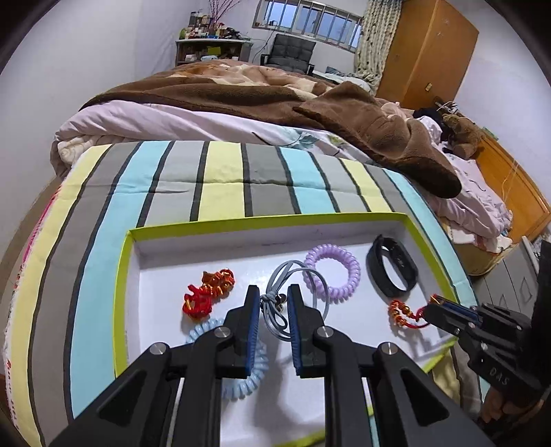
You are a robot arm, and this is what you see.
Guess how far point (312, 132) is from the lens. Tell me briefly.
17.8 inches, roughly.
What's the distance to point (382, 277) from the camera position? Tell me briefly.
The depth is 6.8 inches.
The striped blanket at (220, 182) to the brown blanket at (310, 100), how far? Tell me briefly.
My estimate is 20.5 inches.
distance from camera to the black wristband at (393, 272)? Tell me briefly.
Looks like 7.7 inches.
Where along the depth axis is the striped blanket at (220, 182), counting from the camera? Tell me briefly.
The depth is 8.6 inches.
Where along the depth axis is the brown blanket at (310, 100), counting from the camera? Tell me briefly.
21.6 inches, roughly.
